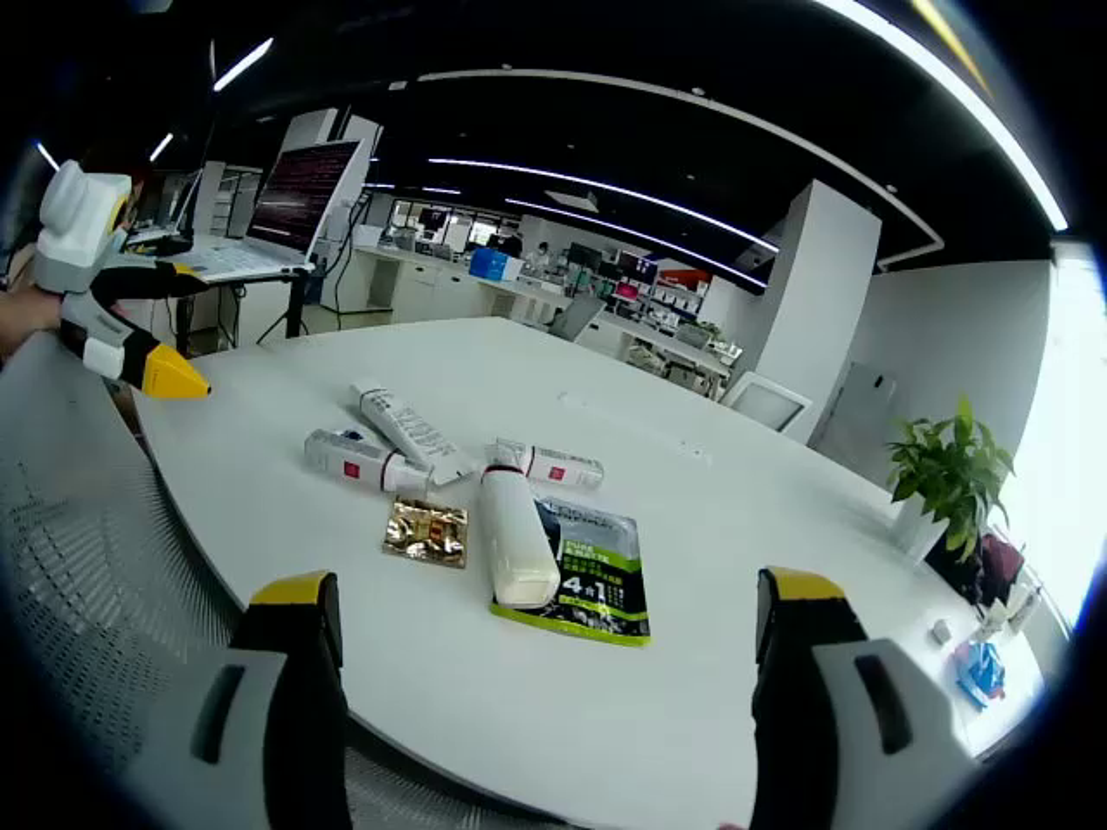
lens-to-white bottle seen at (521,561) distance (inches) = 9
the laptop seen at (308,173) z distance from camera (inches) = 18
